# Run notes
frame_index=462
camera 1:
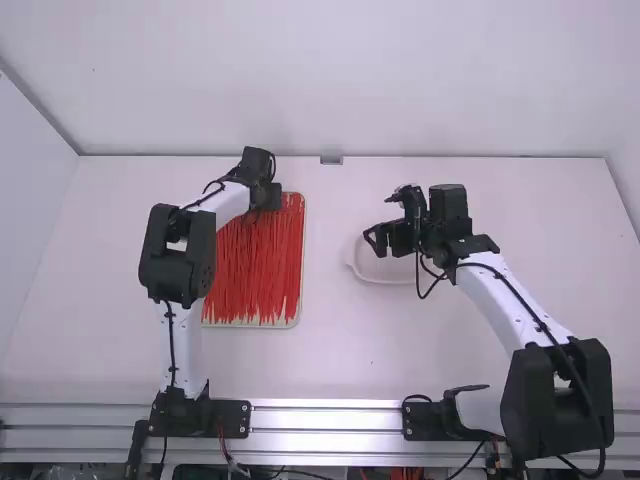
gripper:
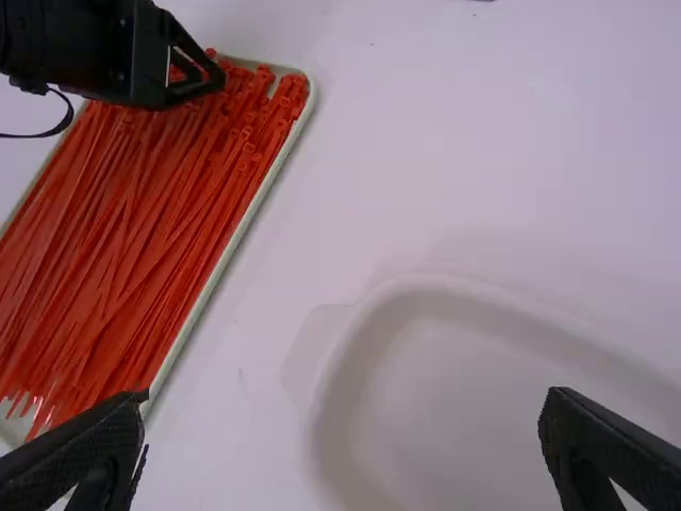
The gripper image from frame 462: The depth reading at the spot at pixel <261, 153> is 33.5 cm.
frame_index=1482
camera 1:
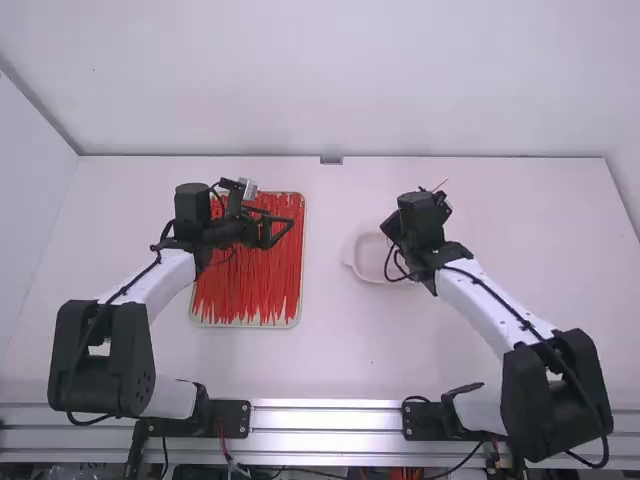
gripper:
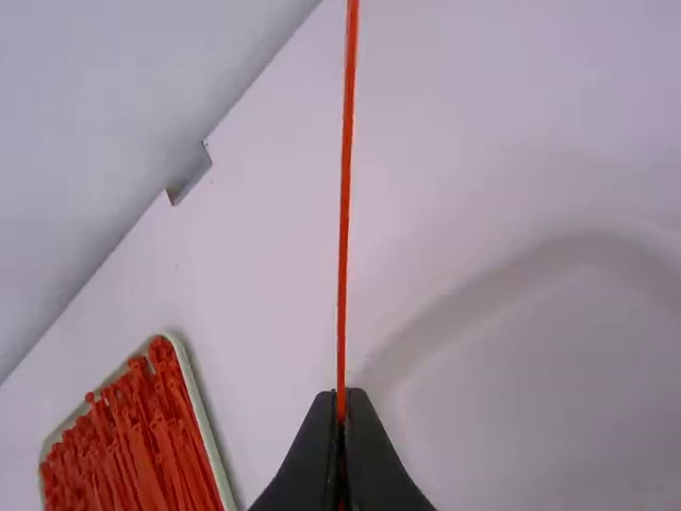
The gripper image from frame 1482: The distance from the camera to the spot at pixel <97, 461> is 37.9 cm.
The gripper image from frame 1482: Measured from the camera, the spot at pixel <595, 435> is 19.6 cm away.
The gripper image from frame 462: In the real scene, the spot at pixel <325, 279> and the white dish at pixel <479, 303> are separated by 11.1 cm, point to point.
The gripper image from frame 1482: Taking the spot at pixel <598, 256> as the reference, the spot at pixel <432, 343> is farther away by 4.1 cm.
